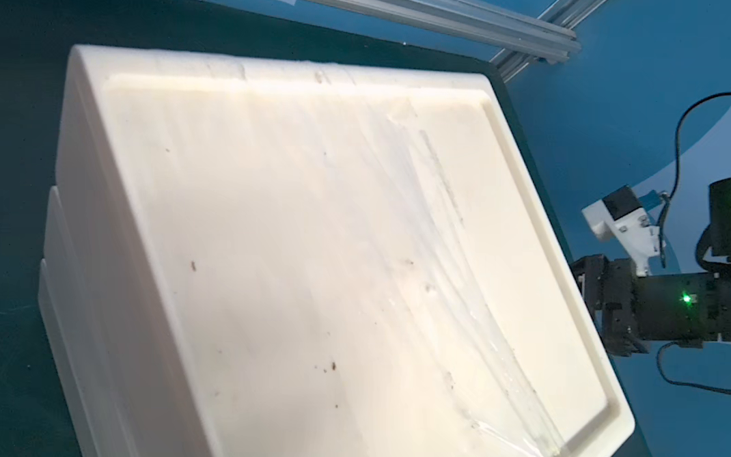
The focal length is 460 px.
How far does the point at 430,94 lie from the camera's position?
8.70 inches

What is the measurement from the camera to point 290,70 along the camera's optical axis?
0.167 metres

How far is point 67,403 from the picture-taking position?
0.837 feet

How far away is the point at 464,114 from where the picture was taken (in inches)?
9.19

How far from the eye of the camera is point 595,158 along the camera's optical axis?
0.710 meters

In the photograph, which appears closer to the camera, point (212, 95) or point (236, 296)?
point (236, 296)

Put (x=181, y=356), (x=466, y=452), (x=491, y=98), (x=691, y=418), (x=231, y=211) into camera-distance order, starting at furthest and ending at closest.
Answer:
(x=691, y=418) > (x=491, y=98) > (x=466, y=452) > (x=231, y=211) > (x=181, y=356)

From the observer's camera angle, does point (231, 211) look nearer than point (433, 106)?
Yes

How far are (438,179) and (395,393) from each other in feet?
0.298

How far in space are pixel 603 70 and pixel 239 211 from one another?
27.44 inches

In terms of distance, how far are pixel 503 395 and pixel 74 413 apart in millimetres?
240

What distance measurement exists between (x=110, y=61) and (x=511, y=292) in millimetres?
167

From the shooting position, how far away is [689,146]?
25.14 inches

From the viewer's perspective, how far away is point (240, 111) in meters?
0.149

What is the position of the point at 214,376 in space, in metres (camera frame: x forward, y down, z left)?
(0.108, 0.035, 0.038)

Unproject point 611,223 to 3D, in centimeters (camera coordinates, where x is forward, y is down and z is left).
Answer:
(48.3, 0.0, -23.7)

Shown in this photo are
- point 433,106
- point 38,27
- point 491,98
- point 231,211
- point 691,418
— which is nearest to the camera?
point 231,211

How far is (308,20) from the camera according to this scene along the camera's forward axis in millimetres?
533

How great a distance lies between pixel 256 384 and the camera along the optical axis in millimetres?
115

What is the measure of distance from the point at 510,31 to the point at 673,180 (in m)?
0.277

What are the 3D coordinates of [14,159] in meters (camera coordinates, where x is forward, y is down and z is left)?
(0.297, -0.044, 0.241)

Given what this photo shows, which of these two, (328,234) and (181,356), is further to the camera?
(328,234)

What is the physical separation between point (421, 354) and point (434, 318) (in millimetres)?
15
